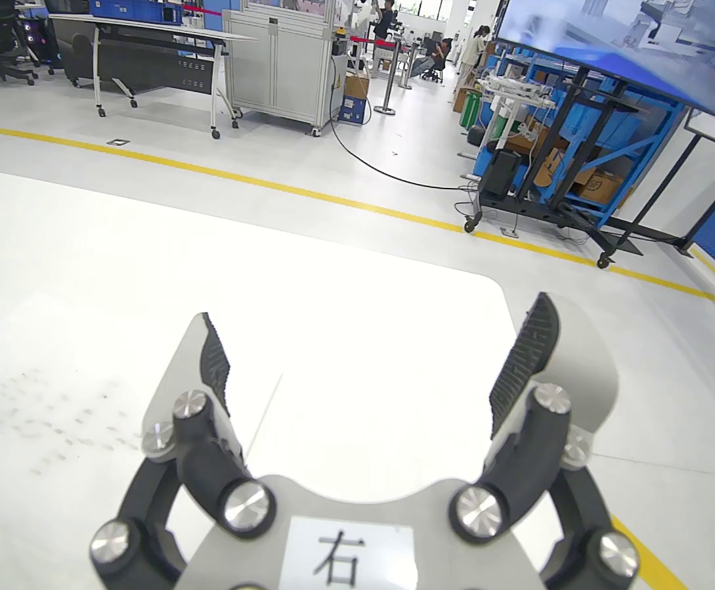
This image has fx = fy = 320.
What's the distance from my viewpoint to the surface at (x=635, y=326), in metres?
1.646
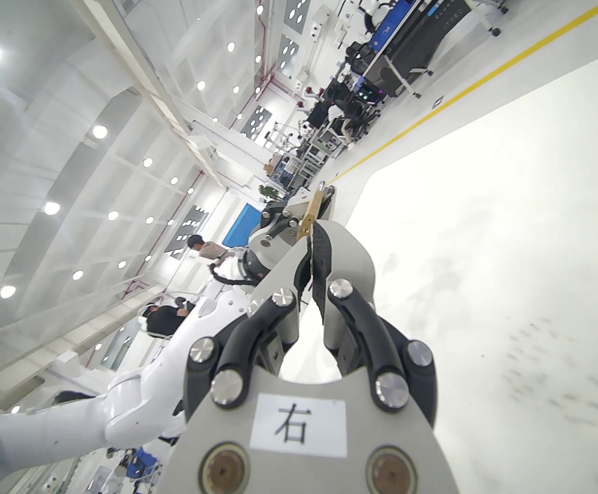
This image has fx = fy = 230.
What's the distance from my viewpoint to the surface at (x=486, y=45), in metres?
1.785
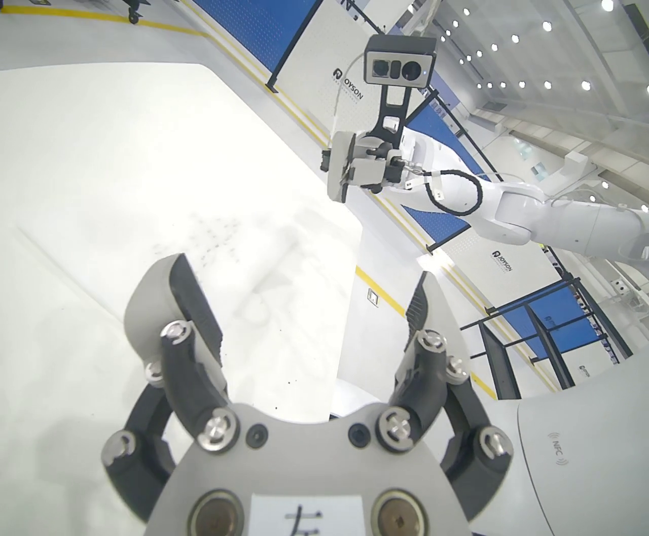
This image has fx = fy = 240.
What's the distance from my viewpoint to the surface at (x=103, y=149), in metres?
0.285
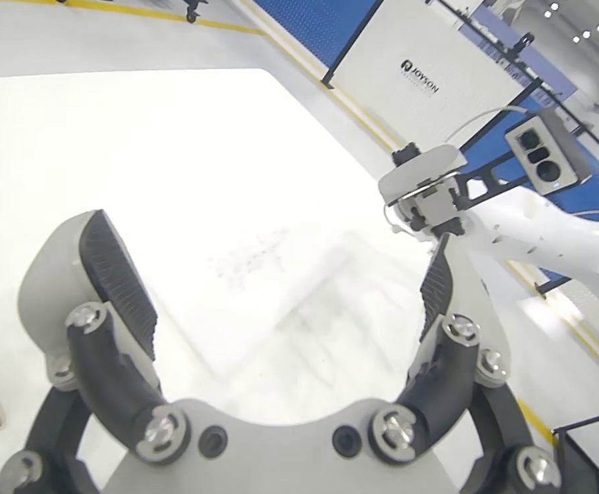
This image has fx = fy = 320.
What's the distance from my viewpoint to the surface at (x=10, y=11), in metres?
1.244
